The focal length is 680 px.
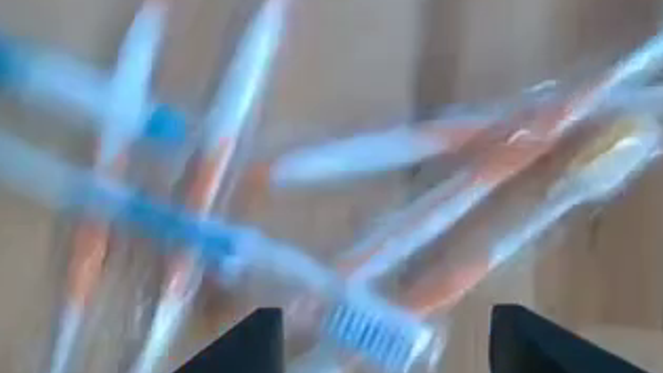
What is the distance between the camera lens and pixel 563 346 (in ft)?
0.282

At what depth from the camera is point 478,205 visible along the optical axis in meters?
0.221

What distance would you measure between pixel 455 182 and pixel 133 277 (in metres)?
0.114

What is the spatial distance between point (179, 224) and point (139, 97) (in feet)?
0.167

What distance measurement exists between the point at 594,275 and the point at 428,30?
0.101m

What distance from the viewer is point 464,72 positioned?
23.8 centimetres

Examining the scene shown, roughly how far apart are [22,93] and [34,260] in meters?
0.063

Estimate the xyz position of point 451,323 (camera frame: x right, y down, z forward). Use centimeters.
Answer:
(3.9, 4.4, 21.8)

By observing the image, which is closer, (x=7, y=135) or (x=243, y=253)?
(x=243, y=253)

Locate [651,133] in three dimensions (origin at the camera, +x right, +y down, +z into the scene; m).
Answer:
(0.102, -0.017, 0.217)

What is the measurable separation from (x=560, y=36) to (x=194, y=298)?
0.507 ft

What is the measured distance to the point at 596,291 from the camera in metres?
0.218

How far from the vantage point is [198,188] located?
0.775ft

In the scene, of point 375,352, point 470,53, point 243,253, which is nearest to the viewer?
point 375,352

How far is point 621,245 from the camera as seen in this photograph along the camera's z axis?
0.220 metres

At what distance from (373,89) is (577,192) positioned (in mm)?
77

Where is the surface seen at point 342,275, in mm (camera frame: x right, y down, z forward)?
(4, 29, 224)

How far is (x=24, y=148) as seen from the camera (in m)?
0.248

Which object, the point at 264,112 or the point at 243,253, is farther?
the point at 264,112

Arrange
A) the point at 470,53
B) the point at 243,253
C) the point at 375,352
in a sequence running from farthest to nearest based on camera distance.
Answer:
the point at 470,53, the point at 243,253, the point at 375,352

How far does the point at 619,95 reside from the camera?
0.224 metres

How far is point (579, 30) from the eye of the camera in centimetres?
23.7
